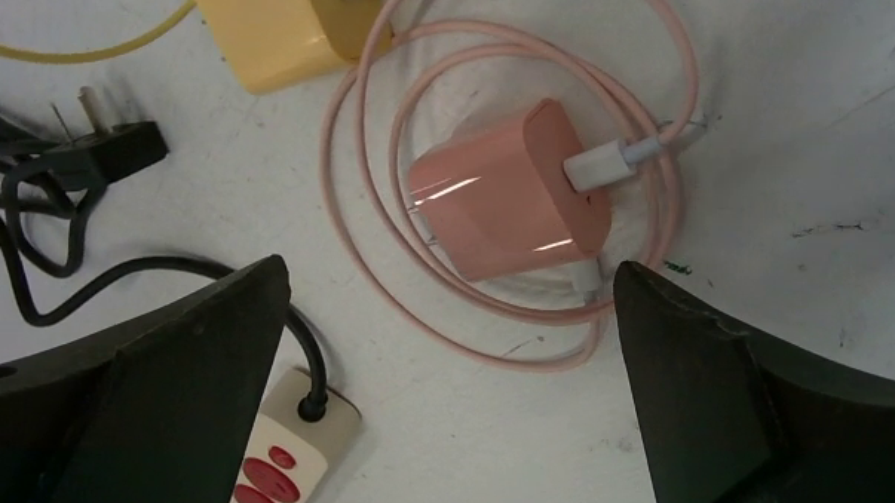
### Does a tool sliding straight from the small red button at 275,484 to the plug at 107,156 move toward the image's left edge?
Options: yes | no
yes

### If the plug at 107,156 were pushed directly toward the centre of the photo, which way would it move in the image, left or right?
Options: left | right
right

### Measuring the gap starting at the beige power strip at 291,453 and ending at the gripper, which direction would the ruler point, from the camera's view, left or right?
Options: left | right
right

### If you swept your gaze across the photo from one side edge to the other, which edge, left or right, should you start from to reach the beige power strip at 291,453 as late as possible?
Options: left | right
right

